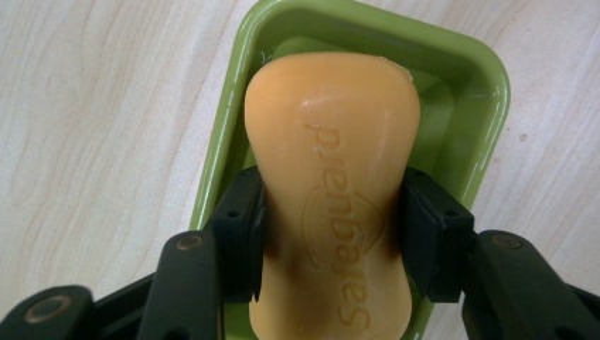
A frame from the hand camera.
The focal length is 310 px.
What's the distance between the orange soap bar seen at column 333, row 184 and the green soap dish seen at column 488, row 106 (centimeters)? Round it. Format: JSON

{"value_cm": 6}

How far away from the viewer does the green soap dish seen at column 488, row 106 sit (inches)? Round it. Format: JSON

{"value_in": 4}

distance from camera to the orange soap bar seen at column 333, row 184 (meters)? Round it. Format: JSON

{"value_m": 0.08}

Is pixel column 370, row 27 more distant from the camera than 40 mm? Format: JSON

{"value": true}

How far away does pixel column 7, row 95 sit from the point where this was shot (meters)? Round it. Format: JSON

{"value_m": 0.14}

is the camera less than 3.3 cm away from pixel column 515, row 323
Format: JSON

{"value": false}

